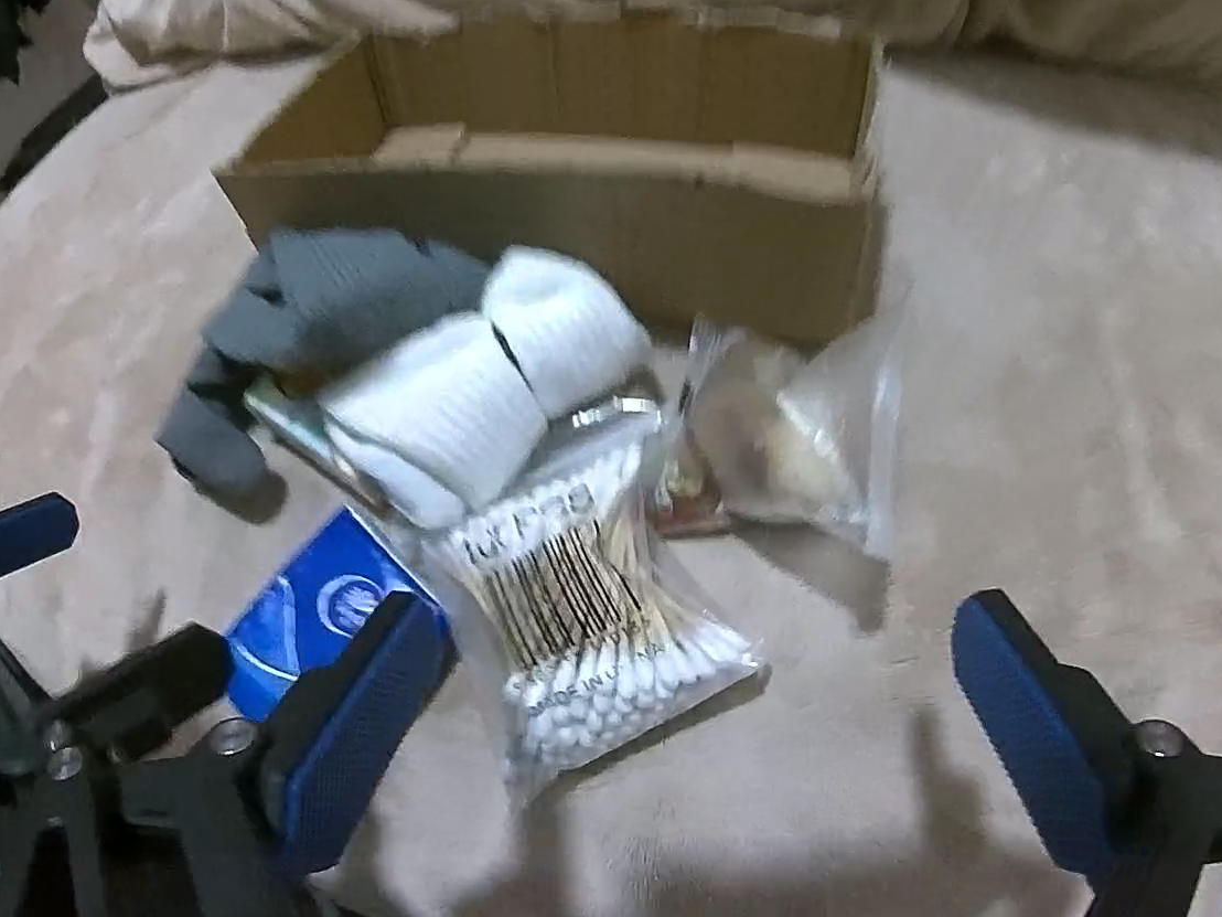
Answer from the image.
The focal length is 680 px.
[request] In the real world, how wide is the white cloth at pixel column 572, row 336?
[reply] 3.4 centimetres
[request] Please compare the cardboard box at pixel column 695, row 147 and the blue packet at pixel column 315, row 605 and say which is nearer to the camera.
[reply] the blue packet
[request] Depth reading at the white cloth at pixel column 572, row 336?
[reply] 19.0 centimetres
